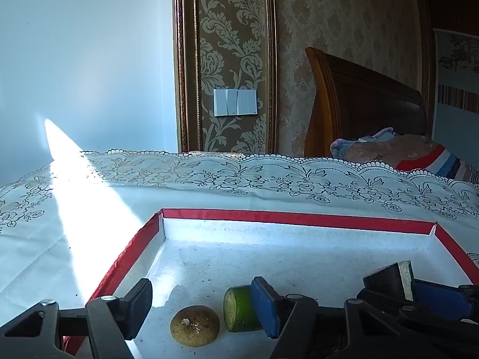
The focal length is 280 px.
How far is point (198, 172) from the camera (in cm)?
48.1
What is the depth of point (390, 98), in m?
1.356
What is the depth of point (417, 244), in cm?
24.0
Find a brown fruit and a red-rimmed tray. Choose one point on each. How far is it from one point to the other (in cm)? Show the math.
Brown fruit: at (194, 325), depth ~ 15.9 cm
Red-rimmed tray: at (298, 217), depth ~ 26.1 cm
Offset in the image plane ~ 11.8 cm
Depth offset = 26.1 - 15.9 = 10.2 cm
Total distance = sqrt(offset in the image plane**2 + depth offset**2) = sqrt(11.8**2 + 10.2**2) = 15.6 cm
